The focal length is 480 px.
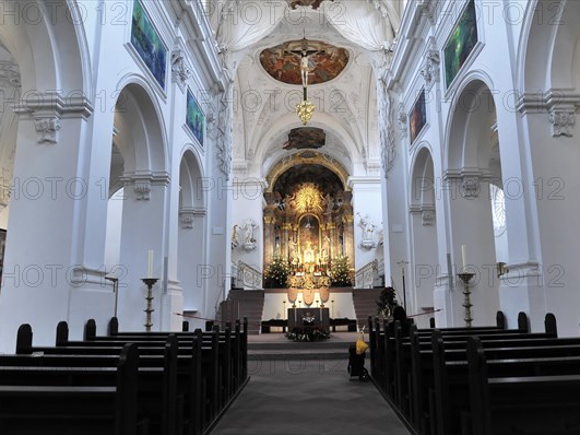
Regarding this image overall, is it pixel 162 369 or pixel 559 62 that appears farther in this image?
pixel 559 62

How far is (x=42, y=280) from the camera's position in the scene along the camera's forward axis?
556 centimetres

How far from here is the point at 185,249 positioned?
12.3 m

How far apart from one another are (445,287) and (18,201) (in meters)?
7.06

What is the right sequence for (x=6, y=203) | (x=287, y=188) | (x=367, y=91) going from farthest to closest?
(x=287, y=188) > (x=367, y=91) > (x=6, y=203)

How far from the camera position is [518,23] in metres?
6.08

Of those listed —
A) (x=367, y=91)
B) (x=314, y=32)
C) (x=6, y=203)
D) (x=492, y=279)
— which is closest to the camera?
(x=492, y=279)

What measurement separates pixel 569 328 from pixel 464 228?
141 inches

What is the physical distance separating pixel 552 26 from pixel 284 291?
14.7m

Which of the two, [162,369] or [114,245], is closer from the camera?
[162,369]

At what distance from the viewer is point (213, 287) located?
42.7ft

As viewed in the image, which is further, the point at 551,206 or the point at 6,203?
the point at 6,203

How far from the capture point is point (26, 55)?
5.99 m

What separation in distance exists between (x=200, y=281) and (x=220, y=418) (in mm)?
7463

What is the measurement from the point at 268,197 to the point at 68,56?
20.2 m

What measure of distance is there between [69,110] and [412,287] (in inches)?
359

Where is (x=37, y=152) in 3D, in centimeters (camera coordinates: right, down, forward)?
(-303, -78, 587)

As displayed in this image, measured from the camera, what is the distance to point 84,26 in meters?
6.04

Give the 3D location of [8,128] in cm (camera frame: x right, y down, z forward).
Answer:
(-719, -227, 1248)

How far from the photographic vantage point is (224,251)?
13.8 meters

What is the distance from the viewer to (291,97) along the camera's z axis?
21.0 meters

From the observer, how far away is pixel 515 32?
243 inches

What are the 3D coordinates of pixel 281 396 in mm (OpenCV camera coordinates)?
(-107, 2220, 5974)
